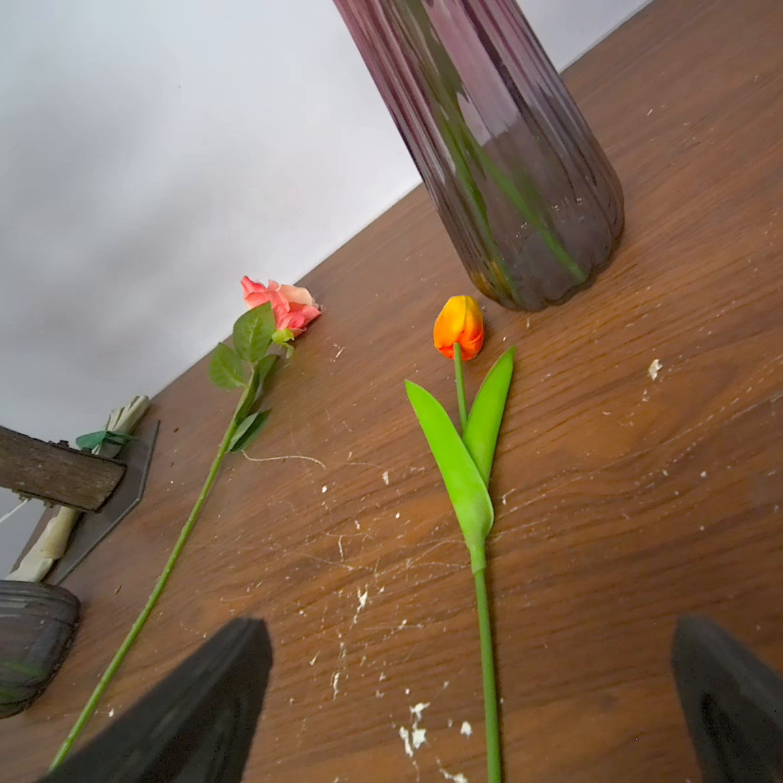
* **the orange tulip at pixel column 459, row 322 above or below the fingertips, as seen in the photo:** above
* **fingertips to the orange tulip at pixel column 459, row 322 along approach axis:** 0.21 m
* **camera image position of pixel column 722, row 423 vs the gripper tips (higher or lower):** higher
